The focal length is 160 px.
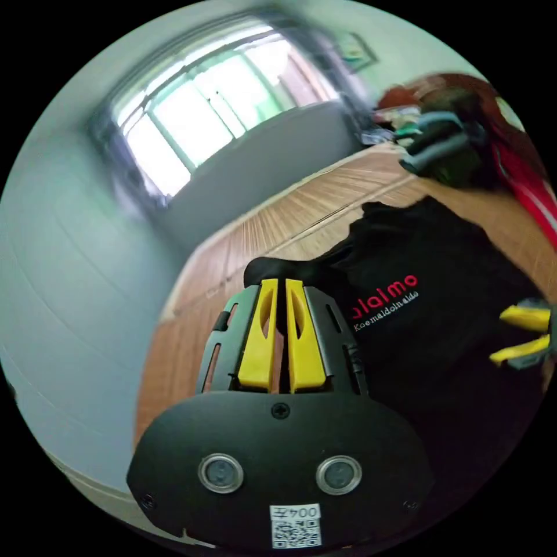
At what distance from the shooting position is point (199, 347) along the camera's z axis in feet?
1.791
